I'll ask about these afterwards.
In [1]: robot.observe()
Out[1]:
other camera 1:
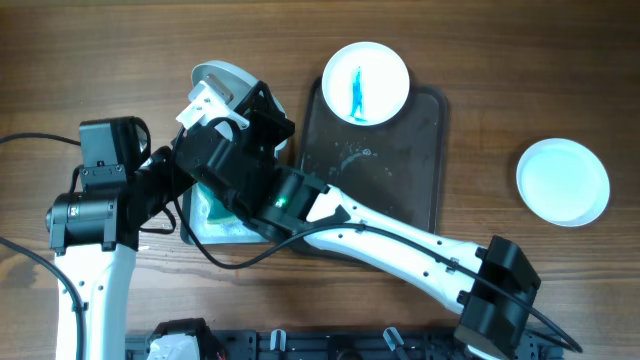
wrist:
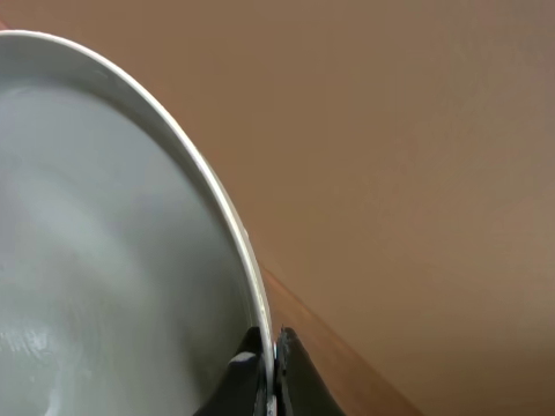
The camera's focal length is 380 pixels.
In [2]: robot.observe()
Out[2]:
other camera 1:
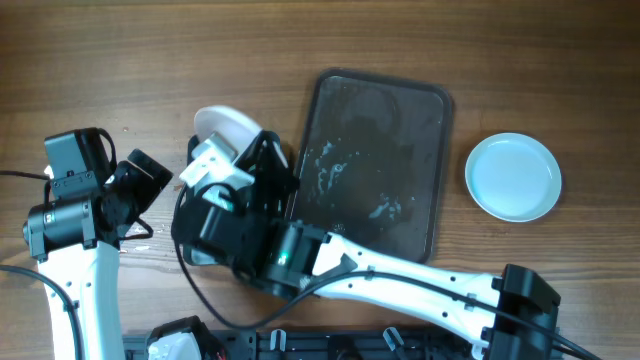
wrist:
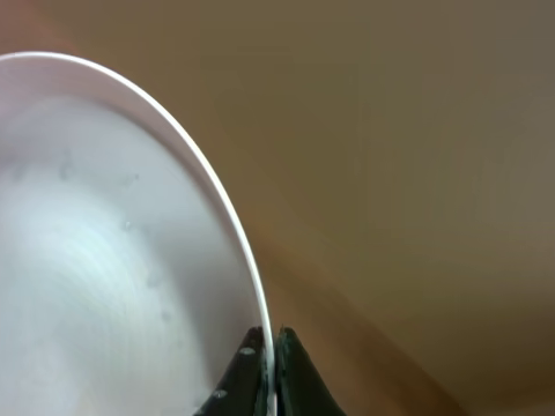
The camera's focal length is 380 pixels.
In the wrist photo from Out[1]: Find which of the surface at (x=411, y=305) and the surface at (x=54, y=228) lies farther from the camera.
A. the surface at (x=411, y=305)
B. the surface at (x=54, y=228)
A.
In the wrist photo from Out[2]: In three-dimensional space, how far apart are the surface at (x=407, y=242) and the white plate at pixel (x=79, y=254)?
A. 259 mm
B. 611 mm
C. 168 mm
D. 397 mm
B.
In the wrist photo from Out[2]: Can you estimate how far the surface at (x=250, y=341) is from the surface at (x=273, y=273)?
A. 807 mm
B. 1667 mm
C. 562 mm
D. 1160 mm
C.
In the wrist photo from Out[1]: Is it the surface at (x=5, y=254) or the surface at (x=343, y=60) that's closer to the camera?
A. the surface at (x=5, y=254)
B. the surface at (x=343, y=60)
A.
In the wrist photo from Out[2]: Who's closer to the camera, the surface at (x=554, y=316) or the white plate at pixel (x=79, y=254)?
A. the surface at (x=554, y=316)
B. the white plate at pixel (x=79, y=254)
B.
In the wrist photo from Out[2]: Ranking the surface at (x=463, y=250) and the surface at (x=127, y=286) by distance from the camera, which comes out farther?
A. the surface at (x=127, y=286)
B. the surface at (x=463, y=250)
B.
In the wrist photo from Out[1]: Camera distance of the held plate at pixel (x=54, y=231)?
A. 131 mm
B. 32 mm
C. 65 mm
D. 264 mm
A.
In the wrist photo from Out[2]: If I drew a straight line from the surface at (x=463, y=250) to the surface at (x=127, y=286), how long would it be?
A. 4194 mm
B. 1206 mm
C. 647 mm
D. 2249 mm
C.
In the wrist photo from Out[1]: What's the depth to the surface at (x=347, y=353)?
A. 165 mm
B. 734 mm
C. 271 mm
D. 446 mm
B.
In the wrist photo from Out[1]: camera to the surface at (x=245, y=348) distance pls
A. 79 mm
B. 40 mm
A.
